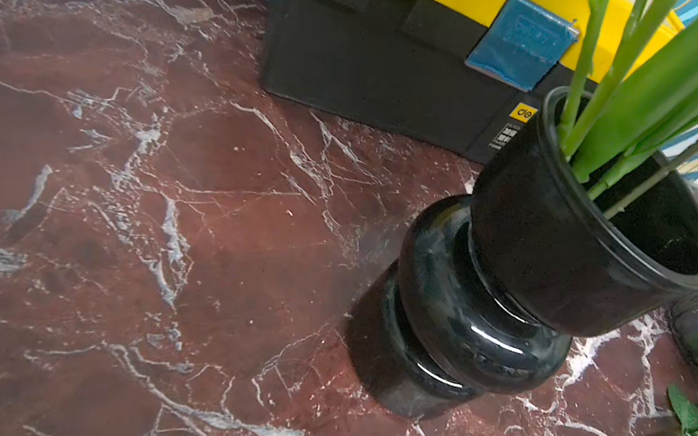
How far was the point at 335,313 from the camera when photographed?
11.61 inches

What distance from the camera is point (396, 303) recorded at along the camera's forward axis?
247mm

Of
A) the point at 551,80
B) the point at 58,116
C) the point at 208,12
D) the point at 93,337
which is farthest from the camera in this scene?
the point at 208,12

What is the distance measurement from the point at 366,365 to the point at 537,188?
0.167 m

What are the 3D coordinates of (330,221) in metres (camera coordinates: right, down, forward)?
(-0.012, 0.002, 0.333)

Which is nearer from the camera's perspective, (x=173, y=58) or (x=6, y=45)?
(x=6, y=45)

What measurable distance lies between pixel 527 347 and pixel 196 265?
0.623ft

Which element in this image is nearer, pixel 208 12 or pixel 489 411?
pixel 489 411

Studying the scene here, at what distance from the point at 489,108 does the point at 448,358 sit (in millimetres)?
239

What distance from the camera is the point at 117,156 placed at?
0.292 m

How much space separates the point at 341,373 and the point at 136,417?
4.30 inches

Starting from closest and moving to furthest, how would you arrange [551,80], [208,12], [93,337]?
[93,337]
[551,80]
[208,12]

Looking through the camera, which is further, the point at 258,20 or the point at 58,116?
the point at 258,20

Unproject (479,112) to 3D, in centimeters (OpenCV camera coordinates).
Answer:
(11.6, -8.7, 38.2)

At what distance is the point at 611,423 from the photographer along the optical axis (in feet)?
1.121

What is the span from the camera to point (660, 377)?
0.397m

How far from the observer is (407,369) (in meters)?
0.243

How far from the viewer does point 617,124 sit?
15.6cm

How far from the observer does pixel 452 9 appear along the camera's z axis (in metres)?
0.297

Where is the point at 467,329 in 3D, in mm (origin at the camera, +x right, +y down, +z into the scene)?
(56, 48, 203)

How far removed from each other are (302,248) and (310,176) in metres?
0.062

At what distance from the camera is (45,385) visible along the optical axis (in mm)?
218

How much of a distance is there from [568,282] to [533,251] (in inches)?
0.64
